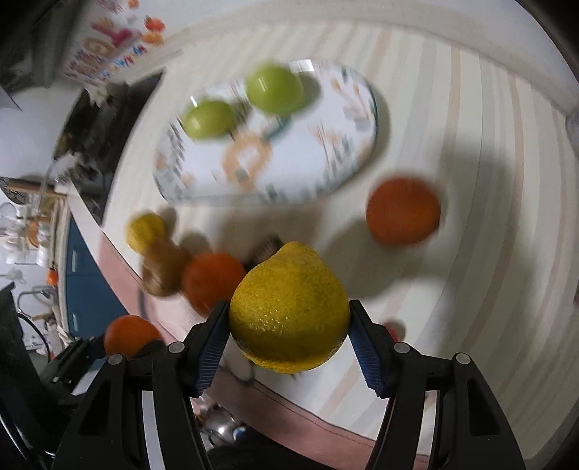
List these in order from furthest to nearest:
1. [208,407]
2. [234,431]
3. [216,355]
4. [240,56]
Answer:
[208,407]
[234,431]
[240,56]
[216,355]

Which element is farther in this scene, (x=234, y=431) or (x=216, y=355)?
(x=234, y=431)

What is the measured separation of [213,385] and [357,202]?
0.268m

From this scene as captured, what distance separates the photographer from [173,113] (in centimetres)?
30.4

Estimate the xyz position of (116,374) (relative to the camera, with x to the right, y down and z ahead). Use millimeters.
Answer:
(-58, 46, 47)

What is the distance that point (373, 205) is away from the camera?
141mm

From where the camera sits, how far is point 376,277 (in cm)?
17.1

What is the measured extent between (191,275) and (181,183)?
130mm

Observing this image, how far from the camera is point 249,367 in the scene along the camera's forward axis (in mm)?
206

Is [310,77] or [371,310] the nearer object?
[371,310]

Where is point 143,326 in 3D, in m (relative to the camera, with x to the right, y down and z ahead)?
(-0.111, 0.068, 0.133)

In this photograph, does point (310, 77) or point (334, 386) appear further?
point (310, 77)

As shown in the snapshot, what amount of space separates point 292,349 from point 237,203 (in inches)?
6.87

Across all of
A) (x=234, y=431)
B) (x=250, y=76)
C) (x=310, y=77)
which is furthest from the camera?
(x=234, y=431)

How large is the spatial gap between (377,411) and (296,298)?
0.567ft

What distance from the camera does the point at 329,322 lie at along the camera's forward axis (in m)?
0.089

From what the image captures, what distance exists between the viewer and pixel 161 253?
0.201m

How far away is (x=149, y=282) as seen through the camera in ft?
0.660

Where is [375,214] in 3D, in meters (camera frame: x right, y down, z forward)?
(0.057, -0.014, 0.140)

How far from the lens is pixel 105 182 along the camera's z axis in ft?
1.299

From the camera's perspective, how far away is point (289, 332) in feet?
0.280

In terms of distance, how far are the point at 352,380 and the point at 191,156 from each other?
0.309 m

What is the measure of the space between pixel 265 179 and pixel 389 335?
6.70 inches
